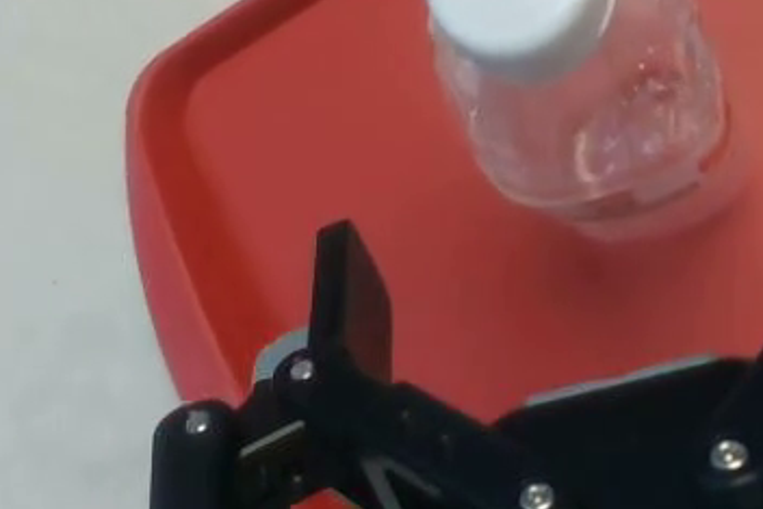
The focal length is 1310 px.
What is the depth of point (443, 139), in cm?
47.4
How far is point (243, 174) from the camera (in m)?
0.496
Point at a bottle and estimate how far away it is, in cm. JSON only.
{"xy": [575, 66], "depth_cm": 24.6}
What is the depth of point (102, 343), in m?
0.514
